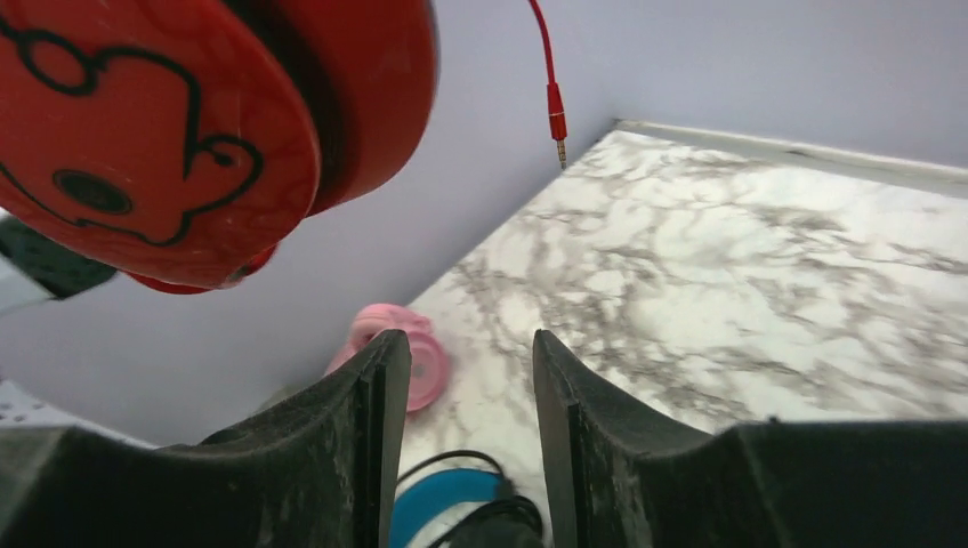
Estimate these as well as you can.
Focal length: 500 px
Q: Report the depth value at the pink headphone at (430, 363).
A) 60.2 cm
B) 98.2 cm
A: A) 60.2 cm
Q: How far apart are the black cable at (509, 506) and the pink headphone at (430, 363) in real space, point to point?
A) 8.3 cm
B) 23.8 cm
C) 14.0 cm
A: B) 23.8 cm
